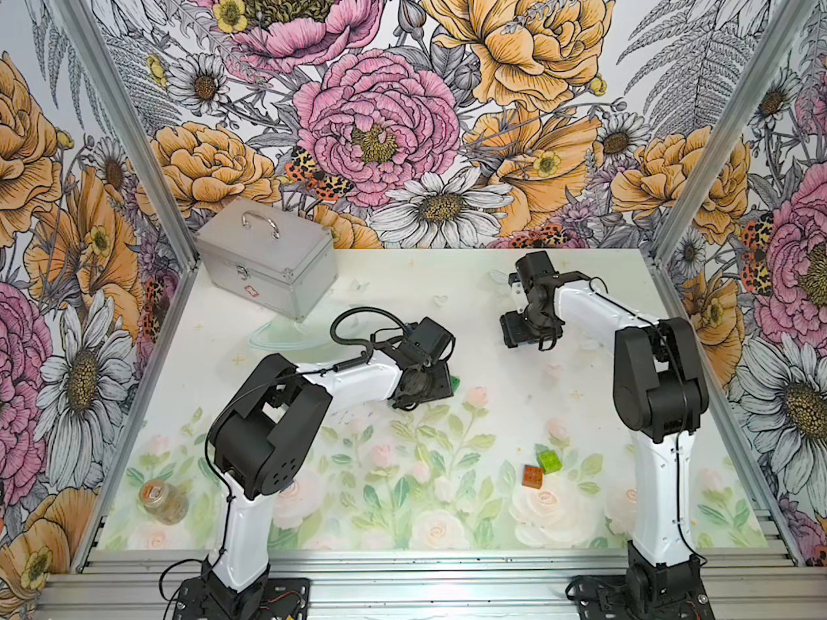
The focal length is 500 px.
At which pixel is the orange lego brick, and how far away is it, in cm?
(532, 477), 86.7 cm
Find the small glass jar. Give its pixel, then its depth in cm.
(168, 504), 80.7 cm
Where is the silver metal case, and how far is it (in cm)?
(278, 257), 103.2 cm
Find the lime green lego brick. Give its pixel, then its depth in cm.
(550, 461), 88.9 cm
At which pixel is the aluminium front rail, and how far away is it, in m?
(72, 599), 0.828 m
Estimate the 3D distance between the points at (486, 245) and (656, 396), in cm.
73.7
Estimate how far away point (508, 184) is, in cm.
112.3
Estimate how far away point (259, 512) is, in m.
0.58
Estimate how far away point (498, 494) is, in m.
0.87
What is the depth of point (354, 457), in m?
0.91
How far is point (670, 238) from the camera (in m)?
1.22
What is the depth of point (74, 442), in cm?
84.5
